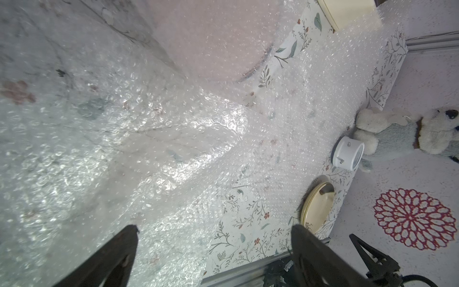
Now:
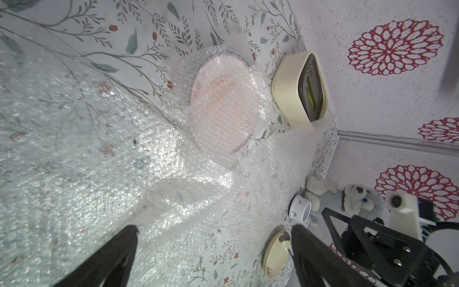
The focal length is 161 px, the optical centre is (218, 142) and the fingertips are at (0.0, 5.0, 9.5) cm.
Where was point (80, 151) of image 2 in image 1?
out of view
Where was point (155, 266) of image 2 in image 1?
[159, 240]
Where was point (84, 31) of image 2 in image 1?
out of view
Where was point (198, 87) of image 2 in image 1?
out of view
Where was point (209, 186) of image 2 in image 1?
[210, 133]
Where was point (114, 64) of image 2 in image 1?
out of view
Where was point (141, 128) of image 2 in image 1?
[65, 45]
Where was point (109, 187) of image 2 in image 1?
[43, 151]
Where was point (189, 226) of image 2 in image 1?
[193, 191]
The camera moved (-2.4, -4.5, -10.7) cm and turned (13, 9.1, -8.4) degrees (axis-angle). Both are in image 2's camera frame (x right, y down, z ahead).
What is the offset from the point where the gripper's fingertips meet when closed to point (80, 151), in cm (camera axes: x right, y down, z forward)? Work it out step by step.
Match in image 1: out of view, so can't triangulate
Estimated depth ≈ 19.4 cm
Right of the camera = (x − centre x) × depth ÷ focal length = (80 − 218) × 19.4 ÷ 161 = -16.6 cm
Down from the camera = (y − centre y) × depth ÷ focal length = (151 − 142) × 19.4 ÷ 161 = 1.1 cm
Offset = (right, down, depth) − fingertips = (-16.6, 1.1, 19.4) − (0.0, 5.0, 9.5) = (-16.6, -3.9, 9.9) cm
Would closing now pinch that exact spot? no
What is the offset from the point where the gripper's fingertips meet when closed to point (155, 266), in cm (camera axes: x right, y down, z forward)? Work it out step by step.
Match in image 1: (159, 240)
Lens distortion: small
Without the rotation = (159, 240) rotated by (-13, -9.1, 8.4) degrees = (91, 297)
Parallax in x = 91 − 155 = -64 px
Pixels from centre = 91 − 218 = -127 px
Depth = (focal length × move right − pixels from centre × move ahead) ÷ parallax = (161 × (-2.4) − (-127) × (-10.7)) ÷ (-64) = (-386.4 − 1358.9) ÷ (-64) = -1745.3 ÷ (-64) = 27.3 cm
Right of the camera ≈ -10.7 cm
Down from the camera ≈ 19.8 cm
Offset = (right, down, depth) − fingertips = (-10.7, 19.8, 27.3) − (0.0, 5.0, 9.5) = (-10.7, 14.8, 17.8) cm
Would closing now pinch that exact spot? no
